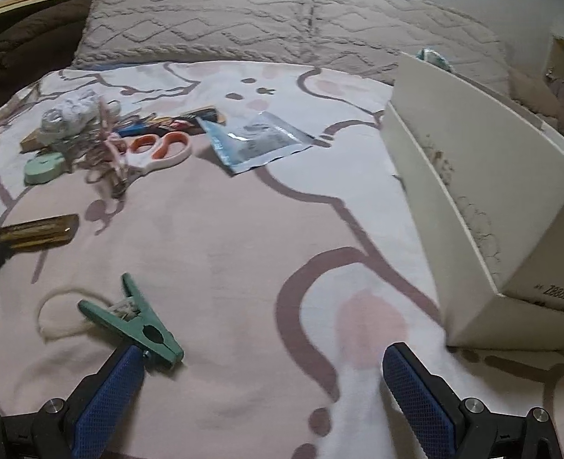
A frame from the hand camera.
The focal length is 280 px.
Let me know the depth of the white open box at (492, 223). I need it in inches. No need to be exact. Approx. 5 inches.
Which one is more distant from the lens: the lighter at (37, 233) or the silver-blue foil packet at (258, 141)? The silver-blue foil packet.
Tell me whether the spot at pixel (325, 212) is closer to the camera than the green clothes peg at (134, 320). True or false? False.
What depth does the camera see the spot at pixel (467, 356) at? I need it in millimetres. Approx. 120 millimetres.
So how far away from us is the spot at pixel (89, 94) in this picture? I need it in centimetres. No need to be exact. Approx. 24 centimetres.
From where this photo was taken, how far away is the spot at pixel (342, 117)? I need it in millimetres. Approx. 343 millimetres.
